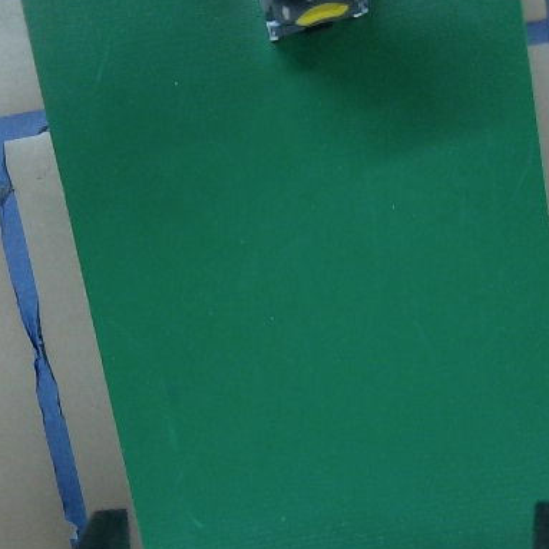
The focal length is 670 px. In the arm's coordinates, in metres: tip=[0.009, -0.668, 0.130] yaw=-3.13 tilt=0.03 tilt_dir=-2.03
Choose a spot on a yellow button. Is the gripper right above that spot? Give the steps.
Yellow button: pixel (324, 12)
Spot straight below the gripper: (311, 438)
Gap right in the image: about 0.006 m
Gap up in the image: about 0.131 m
Image right, in the arm's axes = (cos(yaw), sin(yaw)) = (cos(-3.13), sin(-3.13)) = (-1.000, -0.012)
Image up, in the arm's axes = (-sin(yaw), cos(yaw)) = (0.012, -1.000)
Move = gap right * image right + gap up * image up = 0.006 * (-1.000, -0.012) + 0.131 * (0.012, -1.000) = (-0.004, -0.131) m
New position = tip + move = (0.009, -0.668) + (-0.004, -0.131) = (0.005, -0.799) m
Length of the move = sqrt((-0.004)^2 + (-0.131)^2) = 0.131 m
Lined up (within 0.02 m)? 0.131 >= 0.02, so no
